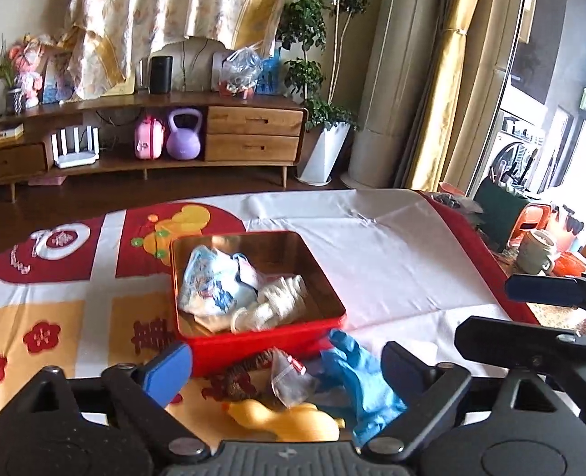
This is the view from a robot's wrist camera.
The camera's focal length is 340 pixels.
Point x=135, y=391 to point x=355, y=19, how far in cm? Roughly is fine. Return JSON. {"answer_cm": 208}
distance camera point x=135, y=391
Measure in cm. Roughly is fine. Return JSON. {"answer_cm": 8}
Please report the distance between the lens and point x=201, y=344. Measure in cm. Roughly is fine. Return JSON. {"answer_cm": 30}
